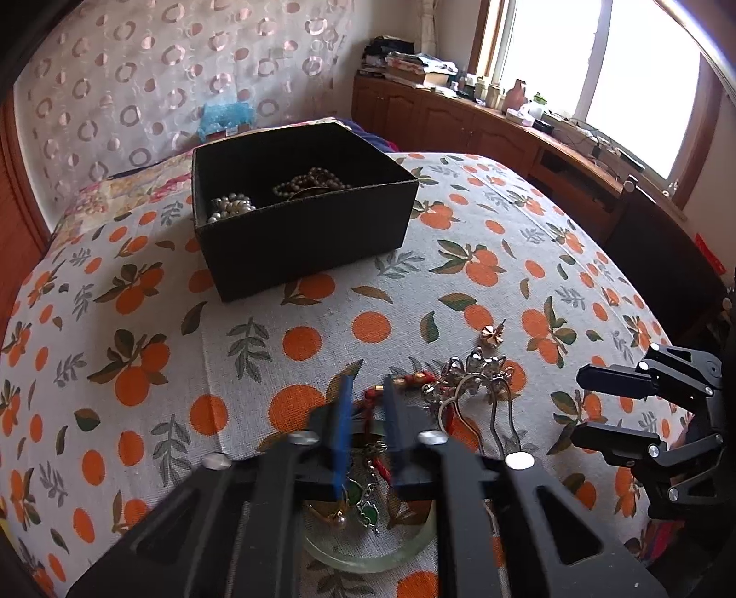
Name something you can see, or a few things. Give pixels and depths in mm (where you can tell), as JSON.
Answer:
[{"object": "wooden cabinet", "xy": [484, 125], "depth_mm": 1070}, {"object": "black open box", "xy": [295, 217], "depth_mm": 132}, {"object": "curtain", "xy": [139, 83]}]

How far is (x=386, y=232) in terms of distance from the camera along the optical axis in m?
0.175

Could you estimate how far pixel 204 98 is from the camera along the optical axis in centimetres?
118.7

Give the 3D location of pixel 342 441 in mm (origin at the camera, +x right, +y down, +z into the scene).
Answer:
(-7, 38, 77)

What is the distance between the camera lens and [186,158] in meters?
0.889

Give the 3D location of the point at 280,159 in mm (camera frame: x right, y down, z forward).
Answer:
(-75, -132, 209)

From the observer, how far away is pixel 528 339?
16.5cm

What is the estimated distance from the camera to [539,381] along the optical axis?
0.484 ft

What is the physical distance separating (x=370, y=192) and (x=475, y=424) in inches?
5.24

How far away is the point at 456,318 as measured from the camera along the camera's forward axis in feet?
0.550

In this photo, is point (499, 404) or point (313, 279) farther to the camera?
point (313, 279)

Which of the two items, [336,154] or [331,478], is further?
[336,154]

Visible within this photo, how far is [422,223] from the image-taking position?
0.732 feet

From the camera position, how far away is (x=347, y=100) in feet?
5.619

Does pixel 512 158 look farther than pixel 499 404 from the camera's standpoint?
Yes

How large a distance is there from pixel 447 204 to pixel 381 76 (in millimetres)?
1955

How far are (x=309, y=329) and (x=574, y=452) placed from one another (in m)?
0.174

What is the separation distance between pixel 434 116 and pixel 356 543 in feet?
5.678
